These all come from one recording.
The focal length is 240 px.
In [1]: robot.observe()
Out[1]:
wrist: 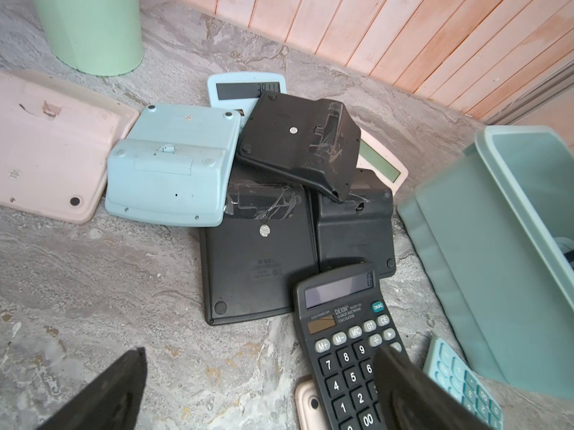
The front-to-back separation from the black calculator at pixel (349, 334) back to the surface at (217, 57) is 0.11 m.
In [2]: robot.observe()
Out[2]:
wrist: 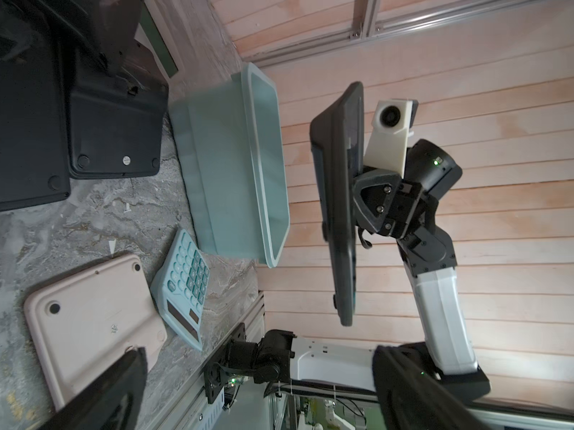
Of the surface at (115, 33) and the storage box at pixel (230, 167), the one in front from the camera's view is the surface at (115, 33).
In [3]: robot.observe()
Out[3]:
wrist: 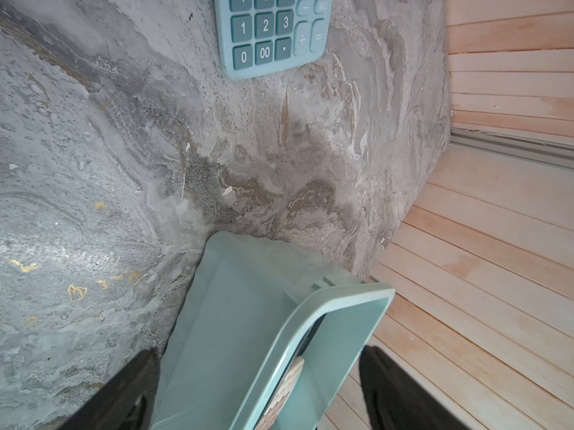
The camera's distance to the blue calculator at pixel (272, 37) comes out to 0.20 m.
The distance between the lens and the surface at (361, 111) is 0.36 m.
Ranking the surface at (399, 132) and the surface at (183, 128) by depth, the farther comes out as the surface at (399, 132).
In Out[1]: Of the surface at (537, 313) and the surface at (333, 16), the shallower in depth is the surface at (537, 313).
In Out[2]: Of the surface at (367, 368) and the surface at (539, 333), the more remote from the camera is the surface at (539, 333).
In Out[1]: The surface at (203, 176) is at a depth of 0.21 m.
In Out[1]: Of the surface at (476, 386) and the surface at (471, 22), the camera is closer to the surface at (476, 386).
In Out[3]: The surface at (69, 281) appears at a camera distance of 0.17 m.
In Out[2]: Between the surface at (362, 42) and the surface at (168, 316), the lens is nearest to the surface at (168, 316).
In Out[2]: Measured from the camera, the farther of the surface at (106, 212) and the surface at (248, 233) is the surface at (248, 233).
